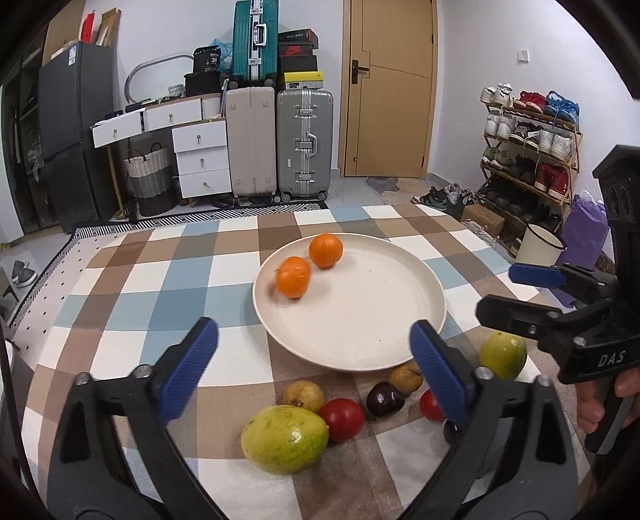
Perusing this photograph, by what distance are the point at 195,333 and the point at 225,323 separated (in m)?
0.152

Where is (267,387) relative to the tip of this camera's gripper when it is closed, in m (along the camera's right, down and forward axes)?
(-0.036, 0.075, 0.042)

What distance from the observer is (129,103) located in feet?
4.162

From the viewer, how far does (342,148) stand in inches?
77.62

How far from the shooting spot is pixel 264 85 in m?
1.229

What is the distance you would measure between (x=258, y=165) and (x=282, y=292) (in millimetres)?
1368

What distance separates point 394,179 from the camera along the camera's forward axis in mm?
2153

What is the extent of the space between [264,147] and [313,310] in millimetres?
1368

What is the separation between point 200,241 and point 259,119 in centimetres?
120.9

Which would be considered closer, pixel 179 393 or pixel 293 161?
pixel 179 393

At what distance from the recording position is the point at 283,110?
1273 mm

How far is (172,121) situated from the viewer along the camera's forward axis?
3.760ft

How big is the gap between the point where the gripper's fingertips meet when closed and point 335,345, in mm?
93

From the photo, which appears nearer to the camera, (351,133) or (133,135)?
(133,135)

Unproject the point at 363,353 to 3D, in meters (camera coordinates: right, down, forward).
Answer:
(0.043, 0.090, 0.199)

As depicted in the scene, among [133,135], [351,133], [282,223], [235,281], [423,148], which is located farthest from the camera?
[423,148]

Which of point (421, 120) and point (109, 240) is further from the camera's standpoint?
point (421, 120)

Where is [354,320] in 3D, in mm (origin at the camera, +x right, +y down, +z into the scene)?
(40, 68, 231)

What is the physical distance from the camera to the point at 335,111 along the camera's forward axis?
1.773m

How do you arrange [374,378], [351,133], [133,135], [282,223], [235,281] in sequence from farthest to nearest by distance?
1. [351,133]
2. [133,135]
3. [282,223]
4. [235,281]
5. [374,378]

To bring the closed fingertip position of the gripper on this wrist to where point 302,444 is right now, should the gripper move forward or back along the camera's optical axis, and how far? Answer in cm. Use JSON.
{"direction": "back", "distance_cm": 2.9}

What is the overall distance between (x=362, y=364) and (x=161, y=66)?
2152 mm

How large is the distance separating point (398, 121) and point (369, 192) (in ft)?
2.621

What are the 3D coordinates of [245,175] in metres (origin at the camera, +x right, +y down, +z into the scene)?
(-0.429, -0.474, 1.458)

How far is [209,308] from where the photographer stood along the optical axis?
0.241 meters

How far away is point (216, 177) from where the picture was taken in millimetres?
1431

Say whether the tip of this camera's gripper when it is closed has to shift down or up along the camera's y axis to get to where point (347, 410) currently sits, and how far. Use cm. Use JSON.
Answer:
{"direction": "down", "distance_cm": 6.8}
